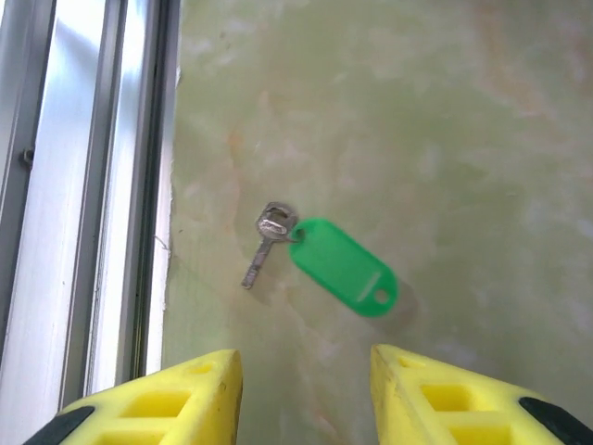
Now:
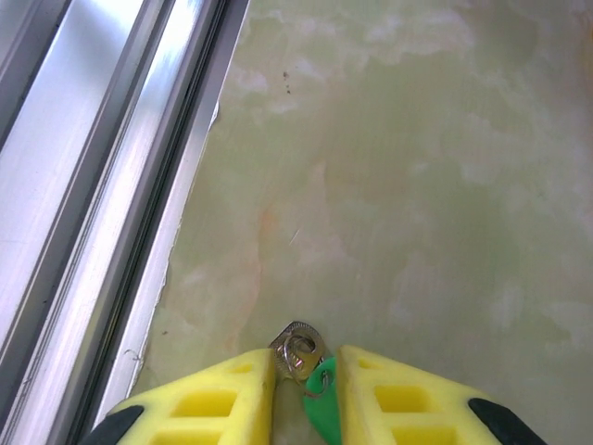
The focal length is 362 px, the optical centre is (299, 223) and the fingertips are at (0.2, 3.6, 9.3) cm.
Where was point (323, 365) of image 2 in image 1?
[298, 226]
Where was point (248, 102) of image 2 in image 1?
[200, 60]
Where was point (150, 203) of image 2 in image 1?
[149, 150]
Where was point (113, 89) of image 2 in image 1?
[100, 83]
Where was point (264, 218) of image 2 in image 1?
[231, 139]
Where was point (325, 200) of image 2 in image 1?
[273, 117]
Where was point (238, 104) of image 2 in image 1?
[193, 64]
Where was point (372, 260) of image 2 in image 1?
[318, 151]
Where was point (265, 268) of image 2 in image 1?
[240, 173]
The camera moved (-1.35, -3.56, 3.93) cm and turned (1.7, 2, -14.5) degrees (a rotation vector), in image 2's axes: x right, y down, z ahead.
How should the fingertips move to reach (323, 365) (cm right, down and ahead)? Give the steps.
Match in image 1: (298, 226)
Lens distortion: small
Corrected for the turn = (298, 226) rotated by (-1.7, -2, 14.5) degrees = (283, 235)
Parallax in y = 235 - 365 = -130 px
Pixels from centre = 235 - 223 = 12 px
Depth = (focal length * move down - pixels from centre * move ahead) / parallax = (362 * (-3.56) - 12 * 3.93) / (-130) = (-1288.72 - 47.16) / (-130) = -1335.88 / (-130) = 10.3 cm
Right of the camera = (x - centre x) * depth / focal length = (323 - 299) * 10.3 / 362 = 0.7 cm
Down from the camera = (y - centre y) * depth / focal length = (365 - 223) * 10.3 / 362 = 4.0 cm
From the fingertips = (right, down, depth) - fingertips = (0.7, 4.0, 10.3) - (0.2, 3.6, 9.3) = (0.5, 0.4, 1.0) cm
If I closed now, would that point be between the fingertips? maybe
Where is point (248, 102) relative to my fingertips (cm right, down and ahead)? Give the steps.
Match in image 1: (200, 60)
Lens distortion: small
Corrected for the turn = (200, 60) rotated by (-1.7, -2, 14.5) degrees = (230, 50)
Parallax in y = 50 - 102 = -52 px
Pixels from centre = 50 - 223 = -173 px
Depth = (focal length * move down - pixels from centre * move ahead) / parallax = (362 * (-3.56) - (-173) * 3.93) / (-52) = (-1288.72 - (-679.89)) / (-52) = -608.83 / (-52) = 11.7 cm
Right of the camera = (x - centre x) * depth / focal length = (248 - 299) * 11.7 / 362 = -1.6 cm
Down from the camera = (y - centre y) * depth / focal length = (102 - 223) * 11.7 / 362 = -3.9 cm
From the fingertips = (right, down, depth) - fingertips = (-1.6, -3.9, 11.7) - (0.2, 3.6, 9.3) = (-1.8, -7.5, 2.4) cm
If I closed now, would that point be between the fingertips? no
